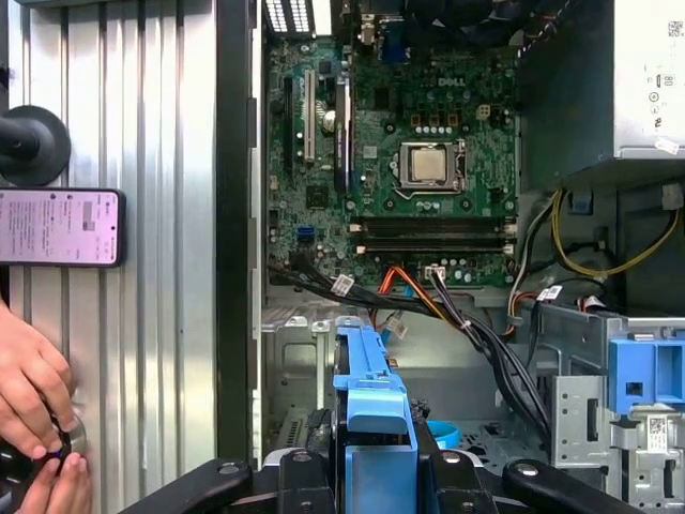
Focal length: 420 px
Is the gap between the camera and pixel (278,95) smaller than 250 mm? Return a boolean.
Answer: false
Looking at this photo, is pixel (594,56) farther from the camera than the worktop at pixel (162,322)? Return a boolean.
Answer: false
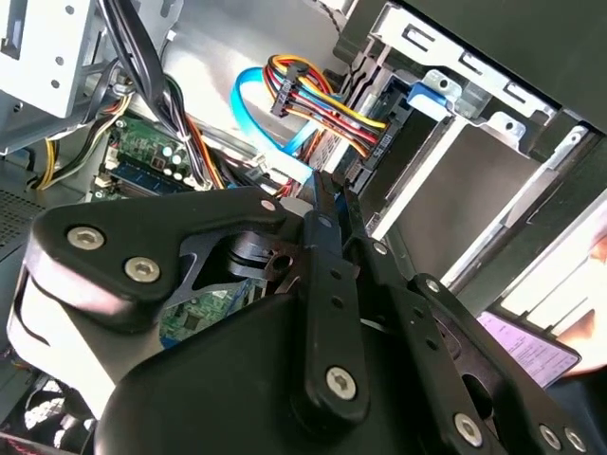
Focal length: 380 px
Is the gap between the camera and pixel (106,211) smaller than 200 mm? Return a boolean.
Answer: true
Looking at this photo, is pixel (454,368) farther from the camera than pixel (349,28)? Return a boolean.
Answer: false
